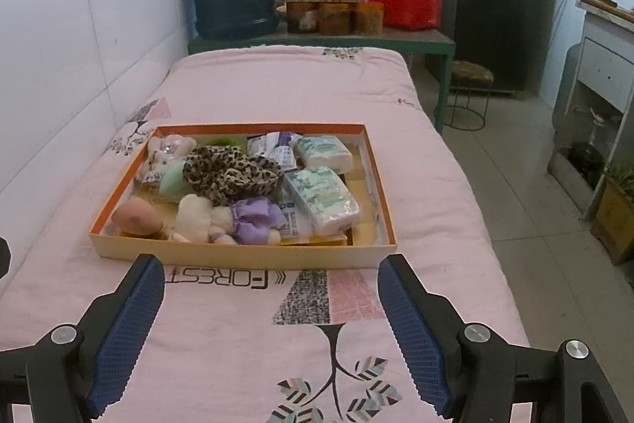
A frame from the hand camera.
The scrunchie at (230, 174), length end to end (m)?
About 0.107m
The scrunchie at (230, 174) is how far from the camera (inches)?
About 14.0in
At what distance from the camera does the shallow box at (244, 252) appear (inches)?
About 12.6in
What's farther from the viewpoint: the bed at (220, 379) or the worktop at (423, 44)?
The worktop
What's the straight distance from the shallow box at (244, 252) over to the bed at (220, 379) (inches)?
About 4.6in
